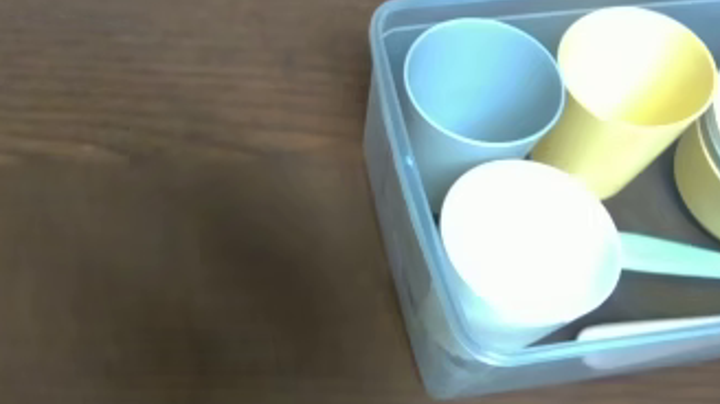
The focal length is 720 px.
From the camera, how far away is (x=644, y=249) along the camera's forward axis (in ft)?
1.337

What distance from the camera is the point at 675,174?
0.429 metres

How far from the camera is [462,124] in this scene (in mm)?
423

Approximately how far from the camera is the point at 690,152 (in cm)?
40.4

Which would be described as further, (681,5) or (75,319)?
(681,5)

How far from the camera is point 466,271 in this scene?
296 mm

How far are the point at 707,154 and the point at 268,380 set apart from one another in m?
0.252

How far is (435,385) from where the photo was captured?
34.3 centimetres

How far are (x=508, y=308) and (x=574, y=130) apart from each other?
115mm

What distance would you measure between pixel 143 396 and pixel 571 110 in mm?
248

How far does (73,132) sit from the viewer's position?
40.6cm

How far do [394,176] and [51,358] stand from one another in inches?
7.52

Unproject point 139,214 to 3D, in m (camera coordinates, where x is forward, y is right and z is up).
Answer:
(0.385, -0.122, -0.006)

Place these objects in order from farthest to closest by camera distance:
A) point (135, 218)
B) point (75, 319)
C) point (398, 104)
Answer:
1. point (135, 218)
2. point (75, 319)
3. point (398, 104)

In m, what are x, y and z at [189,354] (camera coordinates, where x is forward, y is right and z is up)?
(0.349, -0.086, -0.077)

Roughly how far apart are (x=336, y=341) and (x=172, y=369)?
0.279ft

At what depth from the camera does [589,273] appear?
0.998ft

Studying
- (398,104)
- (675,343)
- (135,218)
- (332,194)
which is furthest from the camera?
(332,194)

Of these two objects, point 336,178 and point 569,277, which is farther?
point 336,178

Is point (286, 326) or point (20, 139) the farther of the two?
point (20, 139)

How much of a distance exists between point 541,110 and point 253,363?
18.8 centimetres

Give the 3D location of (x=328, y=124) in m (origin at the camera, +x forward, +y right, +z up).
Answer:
(0.434, -0.020, 0.046)

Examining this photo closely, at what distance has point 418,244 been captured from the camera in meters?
0.295
